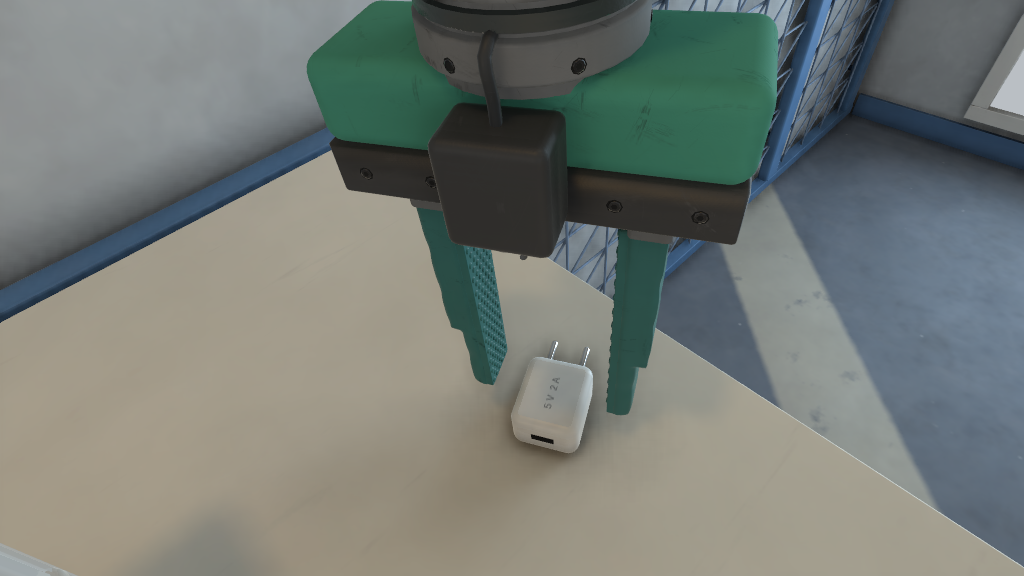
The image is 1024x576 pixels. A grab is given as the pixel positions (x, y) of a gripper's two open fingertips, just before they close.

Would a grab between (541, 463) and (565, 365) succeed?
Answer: Yes

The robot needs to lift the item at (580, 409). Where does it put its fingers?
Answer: [[503, 397], [606, 424]]

